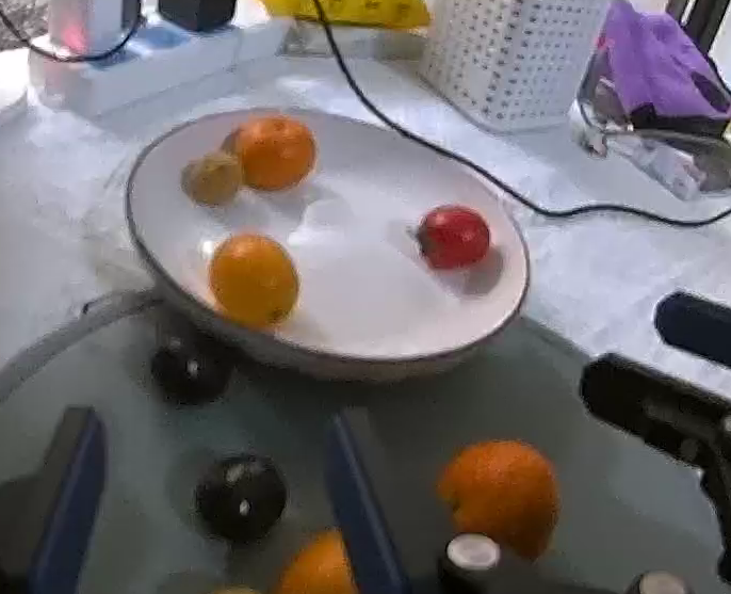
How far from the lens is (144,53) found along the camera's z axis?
34.8 cm

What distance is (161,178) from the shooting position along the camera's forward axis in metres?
0.273

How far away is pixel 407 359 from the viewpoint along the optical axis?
8.57 inches

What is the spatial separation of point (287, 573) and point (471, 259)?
17.2 centimetres

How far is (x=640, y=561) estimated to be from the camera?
225 millimetres

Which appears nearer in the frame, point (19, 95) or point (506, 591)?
point (506, 591)

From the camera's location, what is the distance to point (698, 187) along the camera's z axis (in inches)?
18.12

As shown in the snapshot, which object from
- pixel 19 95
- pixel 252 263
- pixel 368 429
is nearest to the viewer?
pixel 368 429

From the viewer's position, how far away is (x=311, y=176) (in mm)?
332

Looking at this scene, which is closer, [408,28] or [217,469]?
[217,469]

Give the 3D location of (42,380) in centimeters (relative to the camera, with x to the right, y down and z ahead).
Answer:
(-11.1, 3.0, 20.7)

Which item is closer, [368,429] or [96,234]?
[368,429]

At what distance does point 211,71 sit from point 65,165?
0.456 feet

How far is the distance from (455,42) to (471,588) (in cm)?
41.9

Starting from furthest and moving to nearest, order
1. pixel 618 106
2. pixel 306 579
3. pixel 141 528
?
pixel 618 106 → pixel 141 528 → pixel 306 579

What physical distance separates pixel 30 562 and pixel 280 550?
5.13 inches

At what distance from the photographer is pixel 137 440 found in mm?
203

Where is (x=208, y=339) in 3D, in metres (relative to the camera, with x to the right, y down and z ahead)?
(-0.053, 0.015, 0.218)

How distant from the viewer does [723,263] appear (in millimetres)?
402

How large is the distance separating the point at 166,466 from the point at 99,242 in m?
0.116

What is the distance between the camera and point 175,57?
1.199ft

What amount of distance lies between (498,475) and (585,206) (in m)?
0.252

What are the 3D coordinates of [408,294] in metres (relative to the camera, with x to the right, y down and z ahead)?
(0.019, -0.001, 0.286)
